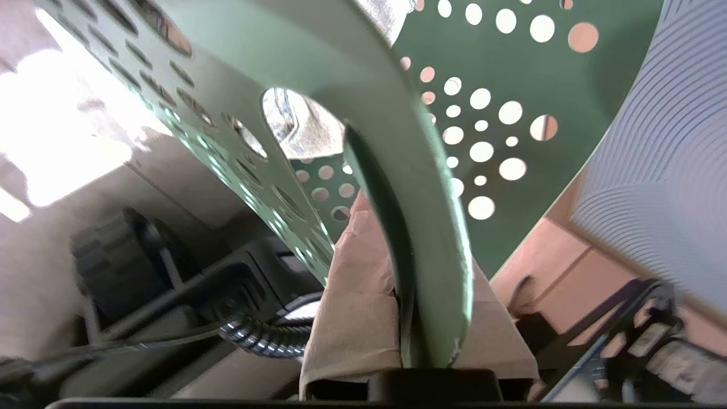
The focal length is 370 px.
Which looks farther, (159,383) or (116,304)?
(116,304)

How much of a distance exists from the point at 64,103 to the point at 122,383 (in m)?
0.28

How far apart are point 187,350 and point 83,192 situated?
26.2 centimetres

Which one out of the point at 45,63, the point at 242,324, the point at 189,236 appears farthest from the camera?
the point at 189,236

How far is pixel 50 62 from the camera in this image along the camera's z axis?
34.1 cm

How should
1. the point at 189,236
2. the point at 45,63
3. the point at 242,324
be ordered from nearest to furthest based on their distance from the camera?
the point at 242,324
the point at 45,63
the point at 189,236

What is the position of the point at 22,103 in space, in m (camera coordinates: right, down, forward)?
(-0.317, -0.098, 0.342)

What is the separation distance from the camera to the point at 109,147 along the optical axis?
0.40 metres

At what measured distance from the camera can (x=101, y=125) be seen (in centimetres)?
39.0

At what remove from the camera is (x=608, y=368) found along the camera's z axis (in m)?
0.45

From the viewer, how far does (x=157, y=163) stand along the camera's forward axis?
442 millimetres

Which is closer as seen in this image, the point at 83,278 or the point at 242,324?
the point at 242,324

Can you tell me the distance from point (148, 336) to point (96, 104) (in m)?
0.26

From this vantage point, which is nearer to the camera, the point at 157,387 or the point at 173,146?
the point at 157,387

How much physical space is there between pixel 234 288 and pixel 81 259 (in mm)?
190

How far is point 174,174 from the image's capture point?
18.16 inches

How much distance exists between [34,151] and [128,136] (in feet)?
0.27

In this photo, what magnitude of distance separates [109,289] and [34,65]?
22.0 centimetres

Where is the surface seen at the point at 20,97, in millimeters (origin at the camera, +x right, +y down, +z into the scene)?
(-316, -102, 339)

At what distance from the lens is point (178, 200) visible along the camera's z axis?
0.48 metres

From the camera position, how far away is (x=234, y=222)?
549 mm

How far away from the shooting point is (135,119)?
0.41 meters

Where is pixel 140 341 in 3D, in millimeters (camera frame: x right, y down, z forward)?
(-164, 98, 271)
